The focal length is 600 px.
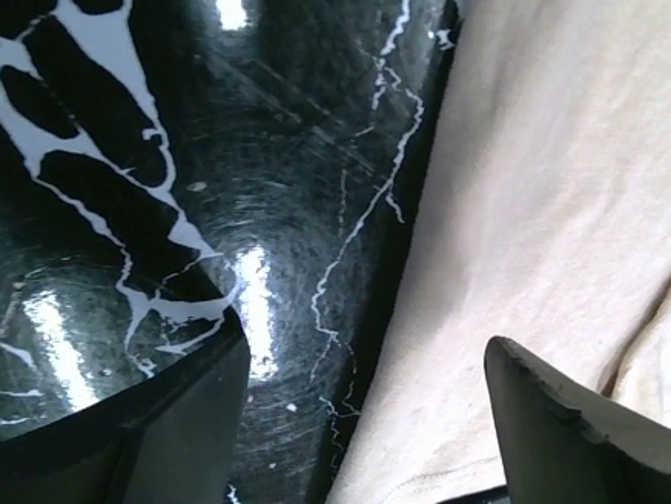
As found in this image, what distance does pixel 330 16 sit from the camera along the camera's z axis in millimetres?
107

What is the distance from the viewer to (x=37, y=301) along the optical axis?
12.3cm

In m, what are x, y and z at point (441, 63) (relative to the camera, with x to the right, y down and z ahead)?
(0.021, -0.038, 0.120)

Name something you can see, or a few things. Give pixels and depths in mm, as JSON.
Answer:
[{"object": "tan shirt", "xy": [616, 162], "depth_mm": 157}]

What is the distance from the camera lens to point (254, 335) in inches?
5.97

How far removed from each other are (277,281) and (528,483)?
0.231ft

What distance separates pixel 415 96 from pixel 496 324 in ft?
0.278

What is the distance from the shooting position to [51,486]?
6.1 cm

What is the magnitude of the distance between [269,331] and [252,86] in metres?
0.065

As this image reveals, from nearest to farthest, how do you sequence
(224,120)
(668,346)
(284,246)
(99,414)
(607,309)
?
1. (99,414)
2. (224,120)
3. (284,246)
4. (607,309)
5. (668,346)

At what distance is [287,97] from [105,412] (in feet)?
0.207

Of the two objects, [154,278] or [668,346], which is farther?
[668,346]

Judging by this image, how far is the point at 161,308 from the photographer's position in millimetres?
135

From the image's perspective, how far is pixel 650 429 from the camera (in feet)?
0.279

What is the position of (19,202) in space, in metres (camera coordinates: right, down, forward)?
(-0.056, -0.009, 0.109)

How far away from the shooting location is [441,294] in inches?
6.08

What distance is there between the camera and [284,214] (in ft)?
0.429

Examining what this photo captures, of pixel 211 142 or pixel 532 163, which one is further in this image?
pixel 532 163
